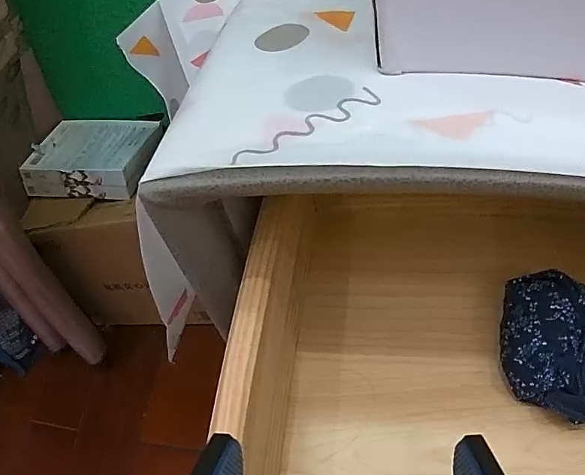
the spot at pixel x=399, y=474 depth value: 21 centimeters.
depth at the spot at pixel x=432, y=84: 20 centimeters.
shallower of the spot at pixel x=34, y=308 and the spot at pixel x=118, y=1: The spot at pixel x=118, y=1.
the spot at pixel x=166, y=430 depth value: 59 centimeters.
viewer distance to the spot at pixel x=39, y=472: 58 centimeters.
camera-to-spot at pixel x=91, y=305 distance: 67 centimeters.
